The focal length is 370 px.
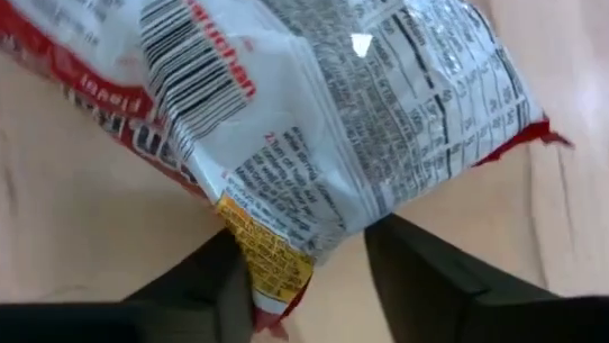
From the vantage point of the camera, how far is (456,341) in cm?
6.2

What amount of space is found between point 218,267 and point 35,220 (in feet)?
0.271

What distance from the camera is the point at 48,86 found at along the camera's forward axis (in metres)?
0.112

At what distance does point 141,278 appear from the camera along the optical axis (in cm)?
11.8

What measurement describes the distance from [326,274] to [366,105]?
0.073 m

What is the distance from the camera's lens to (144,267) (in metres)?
0.118

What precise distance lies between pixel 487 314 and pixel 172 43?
0.232 feet

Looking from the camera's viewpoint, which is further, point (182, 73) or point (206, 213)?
point (206, 213)

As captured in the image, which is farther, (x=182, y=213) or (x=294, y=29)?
(x=182, y=213)

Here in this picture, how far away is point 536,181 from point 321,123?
0.345 feet

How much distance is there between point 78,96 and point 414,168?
0.240ft

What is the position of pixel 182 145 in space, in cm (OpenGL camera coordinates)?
(-2.4, 0.5, -7.2)

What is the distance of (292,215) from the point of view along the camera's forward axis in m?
0.078

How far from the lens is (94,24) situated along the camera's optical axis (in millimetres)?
69

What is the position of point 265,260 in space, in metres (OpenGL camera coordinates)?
(-0.008, -0.019, -0.079)

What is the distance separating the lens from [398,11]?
0.242 ft

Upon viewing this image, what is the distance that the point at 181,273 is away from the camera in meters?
0.066

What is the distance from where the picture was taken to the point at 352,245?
129 millimetres

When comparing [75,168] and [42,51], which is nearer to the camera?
[42,51]

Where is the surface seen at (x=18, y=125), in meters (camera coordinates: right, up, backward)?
(-0.091, 0.015, -0.111)
